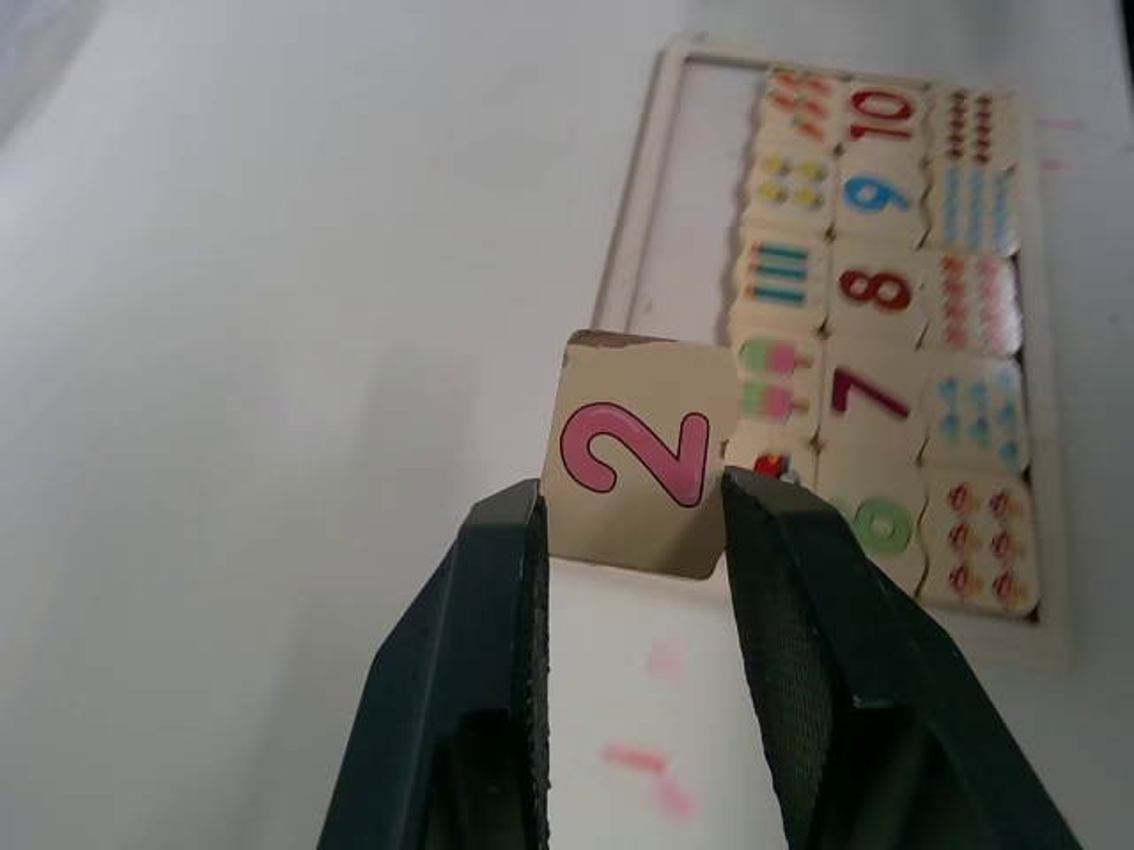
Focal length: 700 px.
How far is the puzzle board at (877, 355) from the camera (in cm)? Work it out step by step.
Physical size ~ 13.3 cm
Edge pixels: (596, 312), (1051, 382)
Size in pixels = sqrt((1051 - 596)**2 + (382 - 312)**2) = 460 px
Distance = focal length * physical size / size in pixels = 700 * 13.3 / 460 = 20.2 cm
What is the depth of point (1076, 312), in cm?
20.9
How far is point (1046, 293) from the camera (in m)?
0.210
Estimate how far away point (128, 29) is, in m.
0.274
